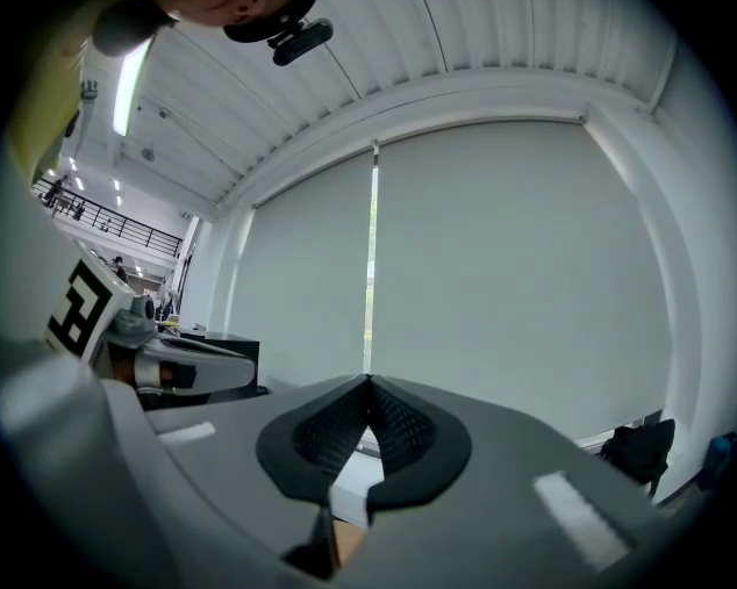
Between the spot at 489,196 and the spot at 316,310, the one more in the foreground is the spot at 489,196.
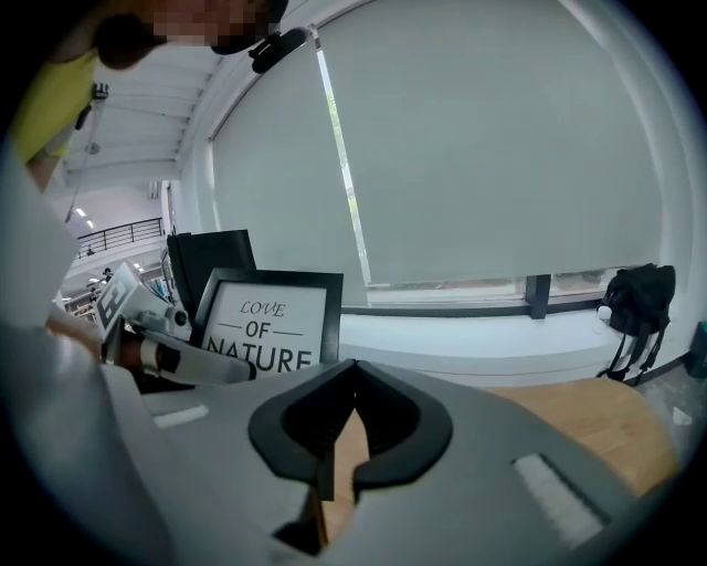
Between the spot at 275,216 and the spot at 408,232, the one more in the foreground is the spot at 408,232.
